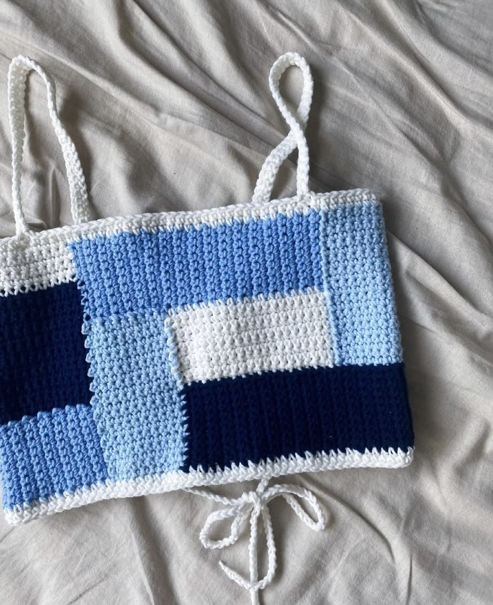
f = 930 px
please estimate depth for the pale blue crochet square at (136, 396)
~76.5 centimeters.
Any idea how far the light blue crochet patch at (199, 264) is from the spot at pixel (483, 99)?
~28.3 centimeters.
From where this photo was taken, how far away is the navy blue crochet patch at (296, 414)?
~76.4 centimeters.
